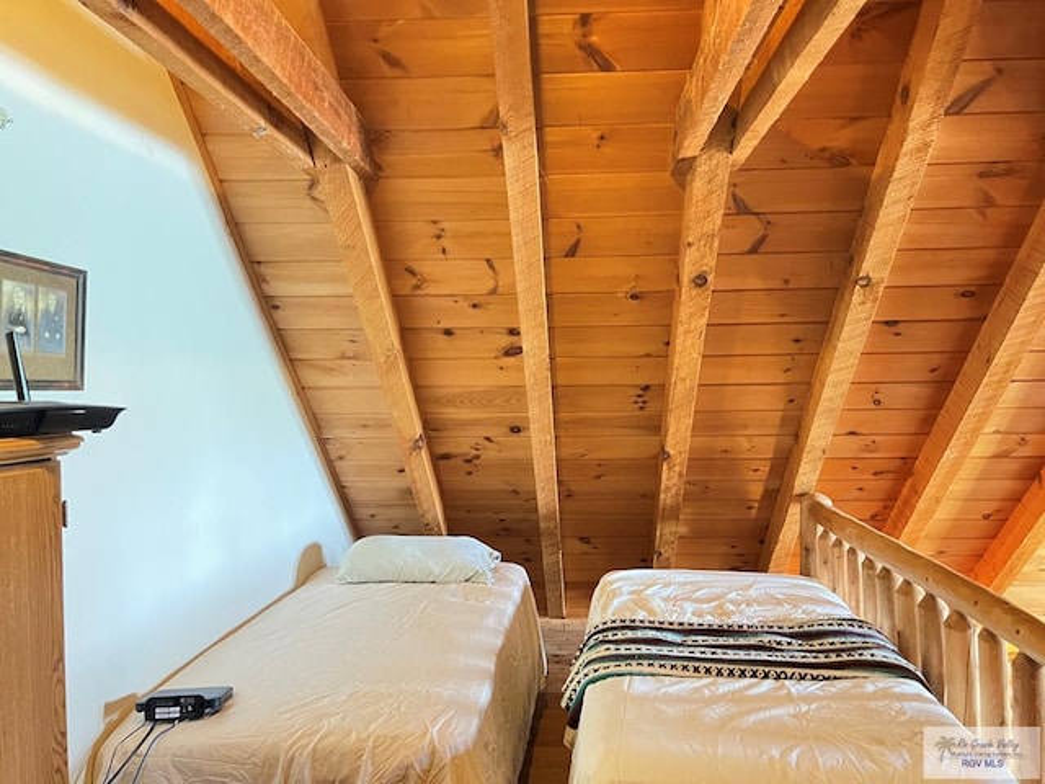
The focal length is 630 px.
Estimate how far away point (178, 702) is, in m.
1.603
